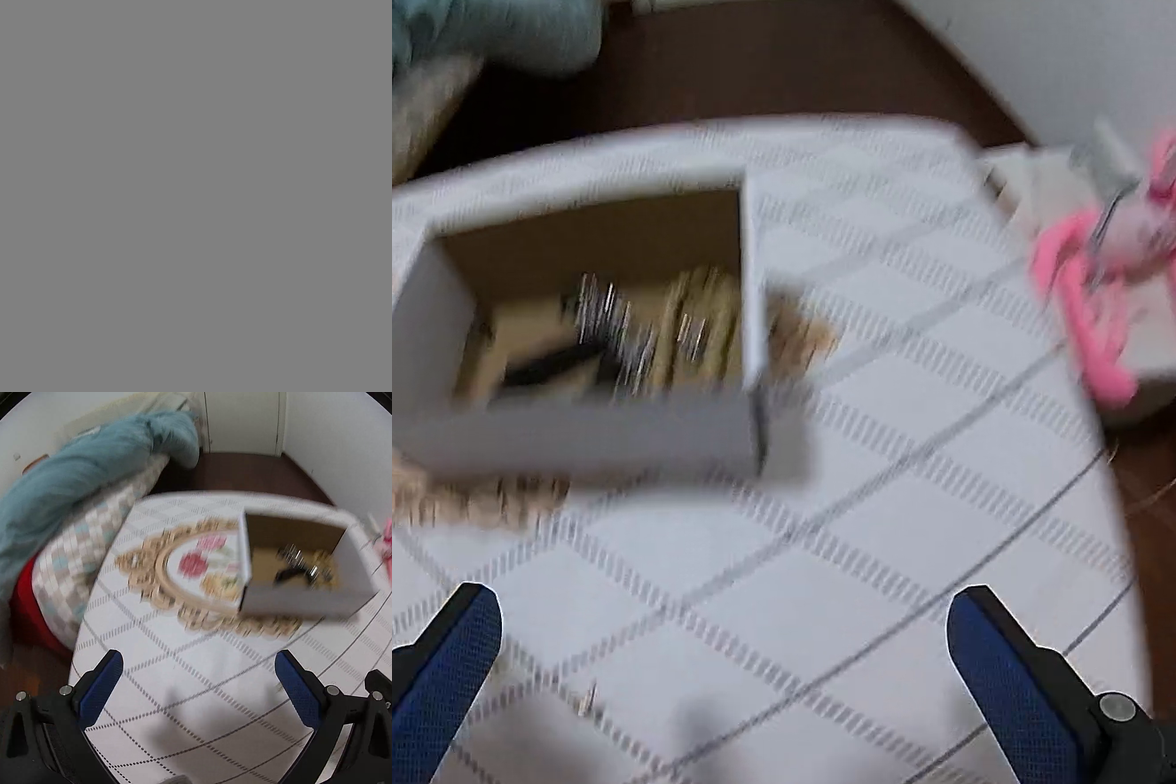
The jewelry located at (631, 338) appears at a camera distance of 0.282m.
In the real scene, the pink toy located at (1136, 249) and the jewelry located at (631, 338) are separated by 0.682m, point to point.
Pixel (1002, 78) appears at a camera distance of 1.101m.
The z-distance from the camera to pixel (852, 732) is 0.185m.
